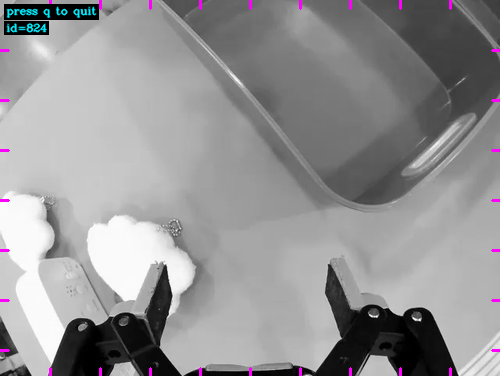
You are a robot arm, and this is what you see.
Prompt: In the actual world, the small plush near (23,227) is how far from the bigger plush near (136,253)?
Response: My estimate is 0.152 meters.

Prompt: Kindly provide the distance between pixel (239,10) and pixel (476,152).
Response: I'd say 0.293 meters.

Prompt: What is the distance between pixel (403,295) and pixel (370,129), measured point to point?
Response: Best guess: 0.155 meters.

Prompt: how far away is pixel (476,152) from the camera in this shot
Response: Somewhere near 0.227 meters.

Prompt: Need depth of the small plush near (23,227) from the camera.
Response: 0.233 meters from the camera.

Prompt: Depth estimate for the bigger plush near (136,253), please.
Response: Its depth is about 0.214 meters.

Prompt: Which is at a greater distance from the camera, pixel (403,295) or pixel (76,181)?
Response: Pixel (76,181) is deeper.

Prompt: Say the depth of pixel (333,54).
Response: 0.246 meters from the camera.

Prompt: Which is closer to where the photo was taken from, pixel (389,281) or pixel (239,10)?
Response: Pixel (389,281) sits closer.

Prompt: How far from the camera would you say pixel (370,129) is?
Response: Depth: 0.236 meters.

